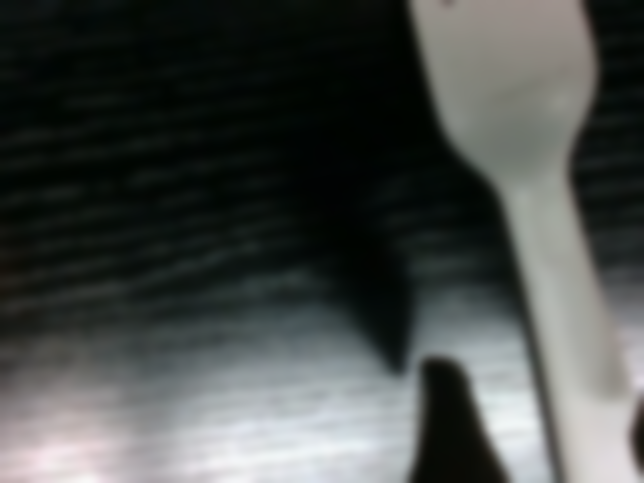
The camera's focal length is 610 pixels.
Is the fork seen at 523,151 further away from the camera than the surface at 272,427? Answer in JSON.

{"answer": false}

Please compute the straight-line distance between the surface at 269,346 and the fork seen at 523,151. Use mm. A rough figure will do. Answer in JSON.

{"answer_mm": 70}

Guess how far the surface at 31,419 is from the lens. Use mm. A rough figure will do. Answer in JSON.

{"answer_mm": 142}

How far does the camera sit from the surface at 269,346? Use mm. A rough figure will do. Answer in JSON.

{"answer_mm": 142}

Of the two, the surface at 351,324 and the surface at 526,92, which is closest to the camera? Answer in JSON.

{"answer": "surface at 526,92"}

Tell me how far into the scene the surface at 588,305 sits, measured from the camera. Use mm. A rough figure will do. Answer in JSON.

{"answer_mm": 130}

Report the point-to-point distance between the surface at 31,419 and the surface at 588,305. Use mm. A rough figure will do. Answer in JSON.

{"answer_mm": 127}

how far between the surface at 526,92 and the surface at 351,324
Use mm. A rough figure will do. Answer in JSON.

{"answer_mm": 63}

